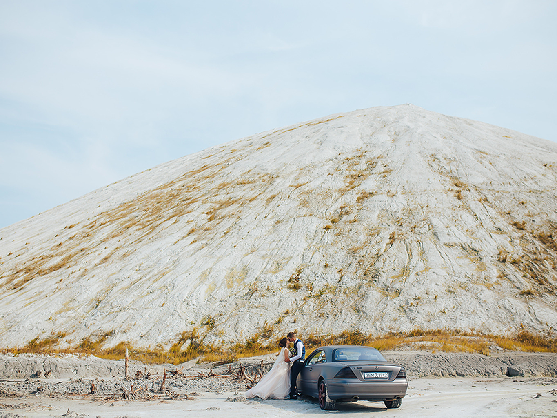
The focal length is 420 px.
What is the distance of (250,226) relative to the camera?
29951 mm

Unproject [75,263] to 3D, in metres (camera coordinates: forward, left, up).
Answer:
(30.95, 15.03, -4.04)

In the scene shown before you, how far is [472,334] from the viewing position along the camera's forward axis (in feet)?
65.2

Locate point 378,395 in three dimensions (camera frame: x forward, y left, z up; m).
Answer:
(9.98, -2.38, -4.42)

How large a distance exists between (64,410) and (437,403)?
9738 mm

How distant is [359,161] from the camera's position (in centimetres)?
3598

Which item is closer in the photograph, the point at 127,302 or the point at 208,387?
the point at 208,387

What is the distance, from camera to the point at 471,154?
35.4 m

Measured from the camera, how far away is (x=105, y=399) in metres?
12.2

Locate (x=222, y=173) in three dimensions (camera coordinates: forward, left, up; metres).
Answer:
(40.45, 5.44, 3.45)

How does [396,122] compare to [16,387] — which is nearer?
[16,387]

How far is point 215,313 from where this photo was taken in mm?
23638

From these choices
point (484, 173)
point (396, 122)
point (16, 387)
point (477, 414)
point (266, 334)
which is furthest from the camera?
point (396, 122)

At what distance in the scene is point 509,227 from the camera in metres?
26.5

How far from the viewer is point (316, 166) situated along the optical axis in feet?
119

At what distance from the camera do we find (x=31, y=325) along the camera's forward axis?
24483 millimetres

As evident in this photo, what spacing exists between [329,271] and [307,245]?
9.19 ft

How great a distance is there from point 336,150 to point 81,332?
2545 cm

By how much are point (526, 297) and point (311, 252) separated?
1190 cm

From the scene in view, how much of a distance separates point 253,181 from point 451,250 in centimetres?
1762

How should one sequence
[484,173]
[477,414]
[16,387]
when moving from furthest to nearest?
[484,173] > [16,387] > [477,414]

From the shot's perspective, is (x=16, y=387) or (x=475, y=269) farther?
(x=475, y=269)

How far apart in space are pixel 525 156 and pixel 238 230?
970 inches
